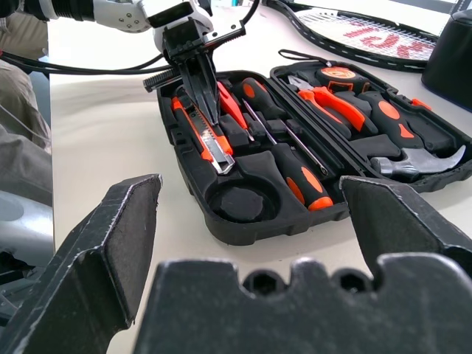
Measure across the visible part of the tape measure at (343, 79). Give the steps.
Real span ≈ 6.5 cm
Endpoints: (317, 78), (368, 81)
Apparent span = √((368 - 317)² + (81 - 78)²) = 51 px
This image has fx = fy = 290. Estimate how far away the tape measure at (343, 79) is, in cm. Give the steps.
Depth = focal length × real span / apparent span = 290 × 6.5 / 51 = 37.0 cm
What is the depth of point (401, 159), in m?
0.282
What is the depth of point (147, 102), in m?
0.360
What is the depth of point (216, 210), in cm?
21.9
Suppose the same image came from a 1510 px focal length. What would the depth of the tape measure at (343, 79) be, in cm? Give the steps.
Depth = focal length × real span / apparent span = 1510 × 6.5 / 51 = 192.5 cm
